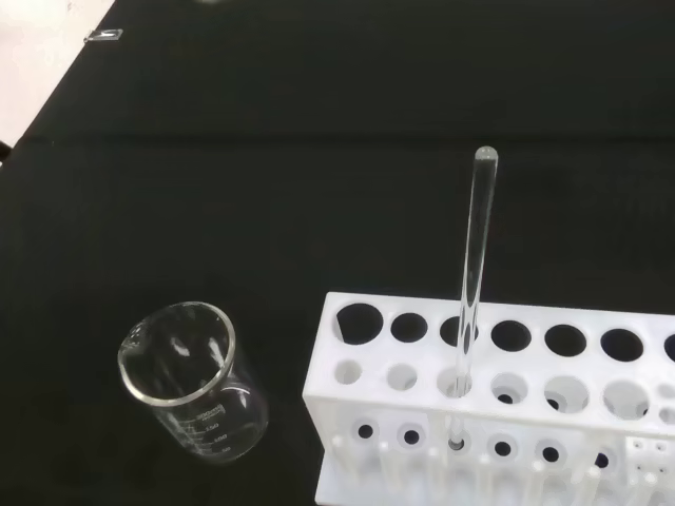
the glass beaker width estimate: 2.3 inches
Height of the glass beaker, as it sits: 3.8 inches
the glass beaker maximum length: 4.3 inches
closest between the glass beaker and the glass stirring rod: the glass stirring rod
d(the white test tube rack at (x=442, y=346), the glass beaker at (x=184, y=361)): 6.7 inches
